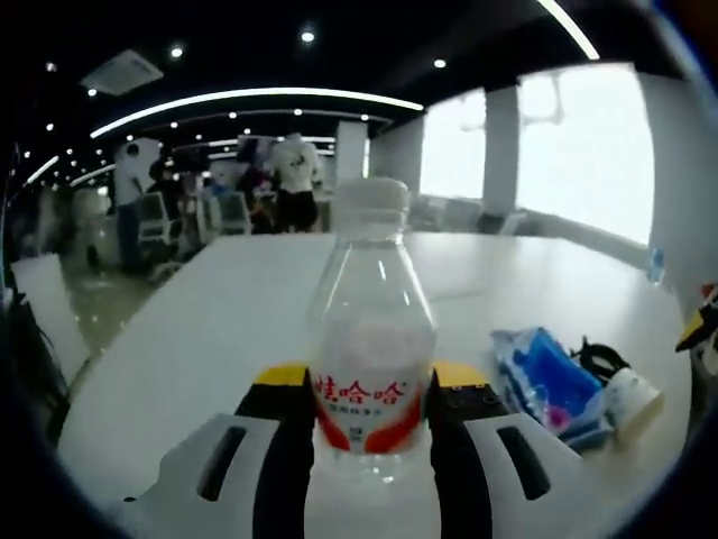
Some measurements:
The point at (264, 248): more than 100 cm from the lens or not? no
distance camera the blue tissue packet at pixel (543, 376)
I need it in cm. The depth is 18.1 cm.
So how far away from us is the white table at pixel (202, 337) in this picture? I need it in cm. I'd estimate 26.2 cm.
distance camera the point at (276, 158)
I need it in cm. About 227.2 cm.
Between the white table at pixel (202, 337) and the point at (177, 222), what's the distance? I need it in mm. That's roughly 2436 mm.
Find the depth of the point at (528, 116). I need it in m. Close to 1.992 m.
